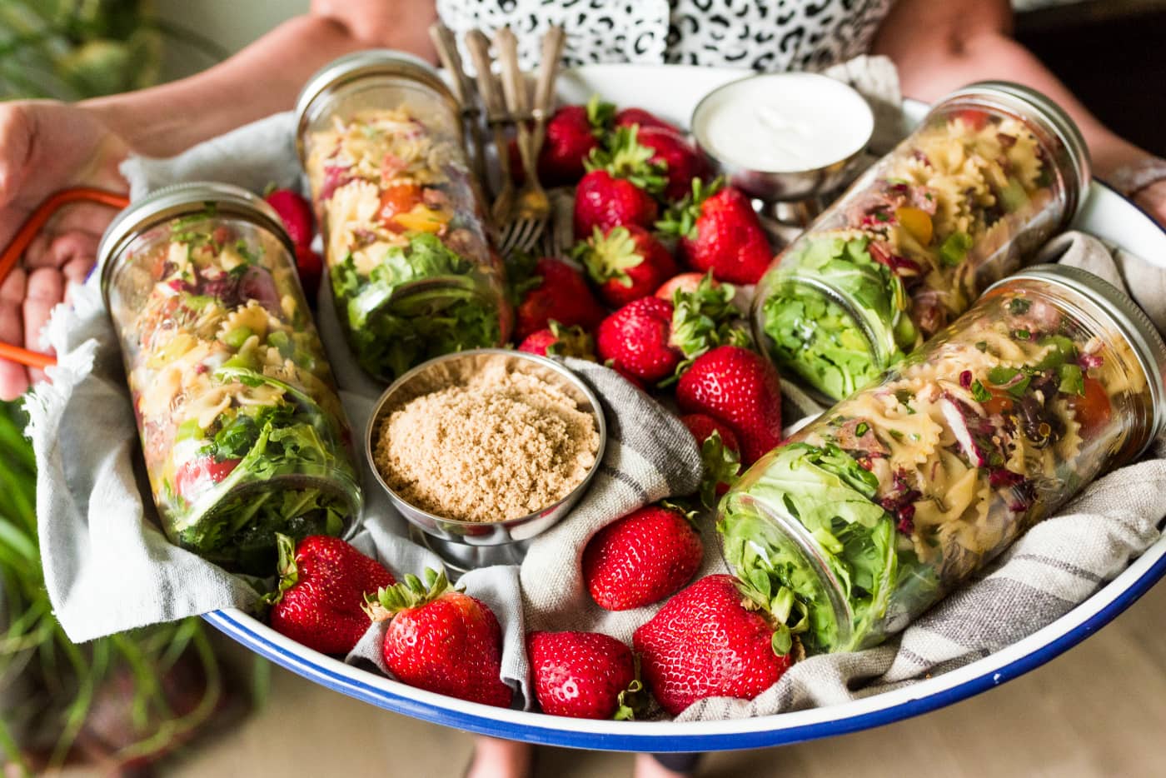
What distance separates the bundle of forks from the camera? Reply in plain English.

715 millimetres, roughly.

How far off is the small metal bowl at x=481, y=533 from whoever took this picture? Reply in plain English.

541 millimetres, roughly.

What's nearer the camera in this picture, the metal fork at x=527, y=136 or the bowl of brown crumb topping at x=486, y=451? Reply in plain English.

It's the bowl of brown crumb topping.

